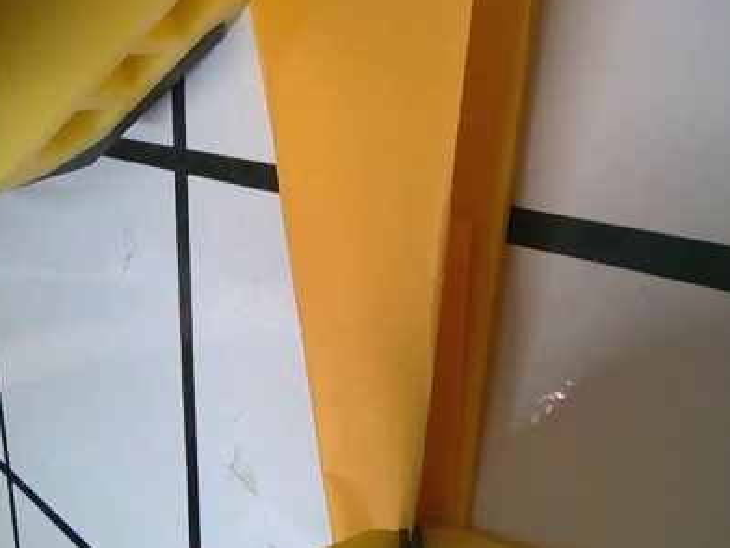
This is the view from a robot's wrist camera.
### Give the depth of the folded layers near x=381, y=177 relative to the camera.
8.6 centimetres.

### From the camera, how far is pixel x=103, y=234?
14.6 centimetres.

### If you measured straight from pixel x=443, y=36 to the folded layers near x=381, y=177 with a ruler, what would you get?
1.8 centimetres.

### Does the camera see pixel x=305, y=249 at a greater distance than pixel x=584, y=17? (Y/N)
Y.

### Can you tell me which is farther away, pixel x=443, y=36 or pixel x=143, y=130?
Pixel x=143, y=130.

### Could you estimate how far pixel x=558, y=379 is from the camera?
7.6 centimetres.

